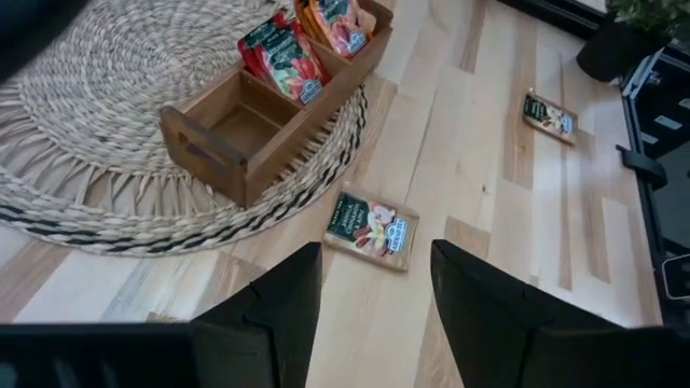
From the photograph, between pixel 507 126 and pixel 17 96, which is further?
pixel 507 126

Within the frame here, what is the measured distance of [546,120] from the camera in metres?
0.437

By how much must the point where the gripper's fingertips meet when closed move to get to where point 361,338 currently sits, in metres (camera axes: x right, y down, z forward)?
(0.001, 0.087, 0.150)

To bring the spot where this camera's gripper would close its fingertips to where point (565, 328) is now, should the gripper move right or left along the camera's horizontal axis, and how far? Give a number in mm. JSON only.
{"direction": "right", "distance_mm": 26}

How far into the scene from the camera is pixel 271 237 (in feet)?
0.922

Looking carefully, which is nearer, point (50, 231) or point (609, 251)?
point (50, 231)

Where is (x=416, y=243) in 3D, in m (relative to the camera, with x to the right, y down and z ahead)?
(0.062, 0.041, 0.311)

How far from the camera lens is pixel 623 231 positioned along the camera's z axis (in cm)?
37.9

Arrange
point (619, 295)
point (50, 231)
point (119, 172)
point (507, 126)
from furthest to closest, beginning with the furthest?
point (507, 126)
point (619, 295)
point (119, 172)
point (50, 231)

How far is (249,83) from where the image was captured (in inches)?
11.53

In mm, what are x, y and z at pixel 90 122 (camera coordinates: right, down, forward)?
(-213, -62, 287)

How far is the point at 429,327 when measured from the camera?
27.7 cm

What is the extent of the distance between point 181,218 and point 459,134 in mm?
295

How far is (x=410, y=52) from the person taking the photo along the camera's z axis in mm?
443

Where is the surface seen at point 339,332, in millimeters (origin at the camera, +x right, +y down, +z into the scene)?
(-6, 100, 258)

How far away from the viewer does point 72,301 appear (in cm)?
22.7

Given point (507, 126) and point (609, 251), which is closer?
point (609, 251)

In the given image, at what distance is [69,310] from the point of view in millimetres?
224

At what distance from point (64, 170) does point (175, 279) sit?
0.123 m

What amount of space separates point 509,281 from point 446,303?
2.1 centimetres

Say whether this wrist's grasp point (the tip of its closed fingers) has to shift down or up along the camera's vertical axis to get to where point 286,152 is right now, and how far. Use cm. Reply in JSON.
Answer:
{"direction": "up", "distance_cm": 5.6}

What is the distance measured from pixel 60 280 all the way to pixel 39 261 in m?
0.021

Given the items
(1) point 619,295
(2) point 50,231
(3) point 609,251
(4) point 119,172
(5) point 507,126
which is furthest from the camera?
(5) point 507,126

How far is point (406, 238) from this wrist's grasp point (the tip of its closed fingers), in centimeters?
20.2

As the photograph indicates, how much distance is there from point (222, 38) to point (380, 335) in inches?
13.11

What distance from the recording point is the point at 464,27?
0.503 metres

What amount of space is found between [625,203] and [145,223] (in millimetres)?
497
